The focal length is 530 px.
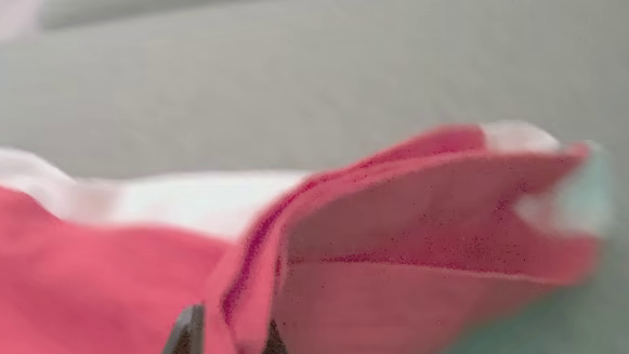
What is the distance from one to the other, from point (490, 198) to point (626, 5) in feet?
0.470

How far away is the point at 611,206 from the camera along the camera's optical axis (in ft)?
0.548

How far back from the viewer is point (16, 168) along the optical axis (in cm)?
19.3

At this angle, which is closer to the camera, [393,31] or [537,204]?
[537,204]

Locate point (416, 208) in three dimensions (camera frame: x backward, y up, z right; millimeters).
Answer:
(-142, -8, 25)

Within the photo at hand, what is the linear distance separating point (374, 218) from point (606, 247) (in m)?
0.068

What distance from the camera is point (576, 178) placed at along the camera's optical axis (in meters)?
0.160

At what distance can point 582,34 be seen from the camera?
236 mm

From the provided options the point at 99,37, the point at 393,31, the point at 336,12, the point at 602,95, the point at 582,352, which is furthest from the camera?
the point at 99,37

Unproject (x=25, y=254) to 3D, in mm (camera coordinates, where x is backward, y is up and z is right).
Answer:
(-151, -23, -88)

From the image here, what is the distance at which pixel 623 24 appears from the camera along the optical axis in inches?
9.38

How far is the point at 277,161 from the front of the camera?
7.95 inches

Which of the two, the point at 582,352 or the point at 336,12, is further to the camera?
the point at 336,12

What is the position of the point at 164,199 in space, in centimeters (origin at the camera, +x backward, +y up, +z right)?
(-18.0, -0.7, -5.1)

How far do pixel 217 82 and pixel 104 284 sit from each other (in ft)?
0.438

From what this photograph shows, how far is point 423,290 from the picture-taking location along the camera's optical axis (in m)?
0.134

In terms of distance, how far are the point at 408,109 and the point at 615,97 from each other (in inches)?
2.59

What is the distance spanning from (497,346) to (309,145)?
0.099m

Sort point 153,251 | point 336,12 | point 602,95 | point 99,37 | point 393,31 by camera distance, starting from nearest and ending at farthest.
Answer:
point 153,251 → point 602,95 → point 393,31 → point 336,12 → point 99,37

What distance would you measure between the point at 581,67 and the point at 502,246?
9.7 centimetres

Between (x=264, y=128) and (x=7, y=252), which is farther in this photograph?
(x=264, y=128)

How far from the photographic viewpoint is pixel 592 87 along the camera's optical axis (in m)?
0.209

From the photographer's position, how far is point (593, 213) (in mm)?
156
